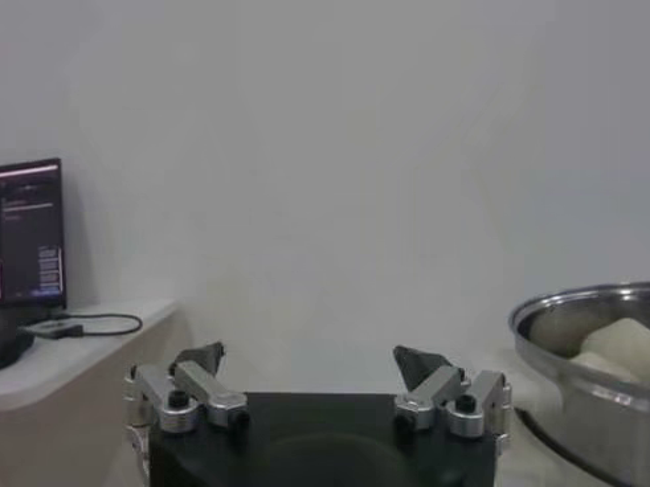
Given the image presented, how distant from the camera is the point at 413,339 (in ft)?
2.256

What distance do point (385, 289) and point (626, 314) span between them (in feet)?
1.007

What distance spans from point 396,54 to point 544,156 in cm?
26.1

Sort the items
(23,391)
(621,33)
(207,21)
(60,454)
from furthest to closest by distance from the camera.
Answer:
(60,454) > (207,21) > (621,33) > (23,391)

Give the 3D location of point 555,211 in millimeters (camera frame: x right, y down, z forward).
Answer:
(331, -47, 650)

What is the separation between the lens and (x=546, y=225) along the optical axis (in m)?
0.653

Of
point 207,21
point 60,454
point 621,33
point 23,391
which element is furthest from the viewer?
point 60,454

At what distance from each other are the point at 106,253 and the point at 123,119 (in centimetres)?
23.0

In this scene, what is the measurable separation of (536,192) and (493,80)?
6.86 inches

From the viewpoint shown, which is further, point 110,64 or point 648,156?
point 110,64

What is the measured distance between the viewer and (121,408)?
75.3cm

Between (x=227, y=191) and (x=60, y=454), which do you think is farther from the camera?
(x=60, y=454)

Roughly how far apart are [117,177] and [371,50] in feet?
1.519

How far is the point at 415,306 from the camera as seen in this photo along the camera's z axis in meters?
0.683

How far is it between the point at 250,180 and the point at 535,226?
43.4 centimetres

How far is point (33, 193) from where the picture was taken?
0.705m

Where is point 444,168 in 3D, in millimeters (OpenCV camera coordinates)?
(176, -111, 663)

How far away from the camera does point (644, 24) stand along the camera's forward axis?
0.616m

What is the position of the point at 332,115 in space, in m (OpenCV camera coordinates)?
(0.011, -0.196, 0.674)

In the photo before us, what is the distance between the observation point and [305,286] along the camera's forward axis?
27.51 inches

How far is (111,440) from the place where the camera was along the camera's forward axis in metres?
0.762

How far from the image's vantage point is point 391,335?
0.691 meters
